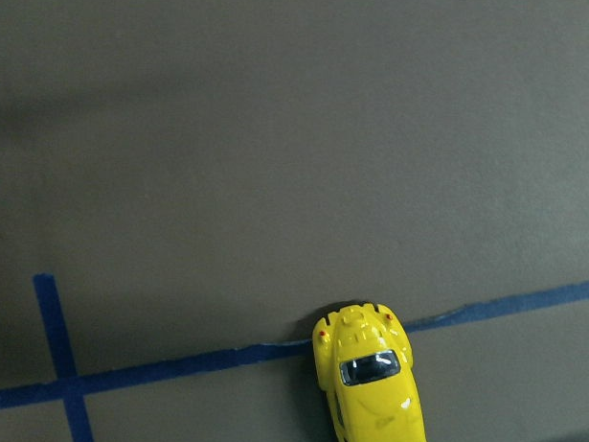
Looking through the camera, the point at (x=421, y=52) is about 217 millimetres away.
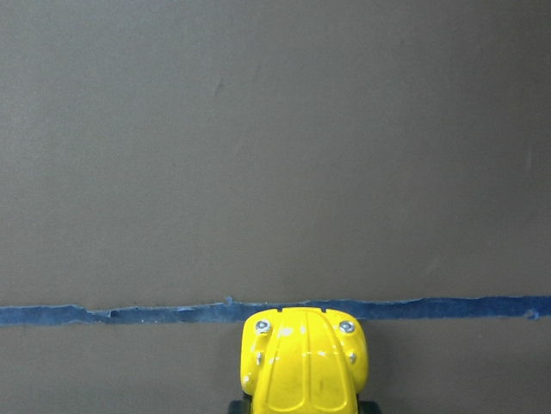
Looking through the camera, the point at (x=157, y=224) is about 189 millimetres away.
